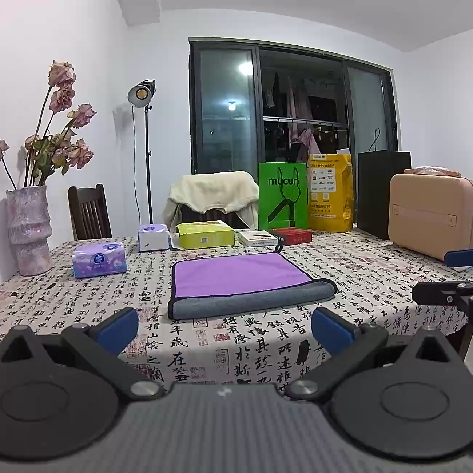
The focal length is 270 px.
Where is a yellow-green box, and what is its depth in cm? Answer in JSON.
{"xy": [205, 235], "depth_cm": 84.0}
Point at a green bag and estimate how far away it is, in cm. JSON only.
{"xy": [282, 197], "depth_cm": 98.5}
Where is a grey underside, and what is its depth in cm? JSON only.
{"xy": [245, 302], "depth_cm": 44.1}
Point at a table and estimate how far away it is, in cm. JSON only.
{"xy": [45, 302], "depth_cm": 45.9}
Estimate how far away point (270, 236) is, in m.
0.884
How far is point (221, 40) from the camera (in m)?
2.074
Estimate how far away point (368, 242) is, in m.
0.843
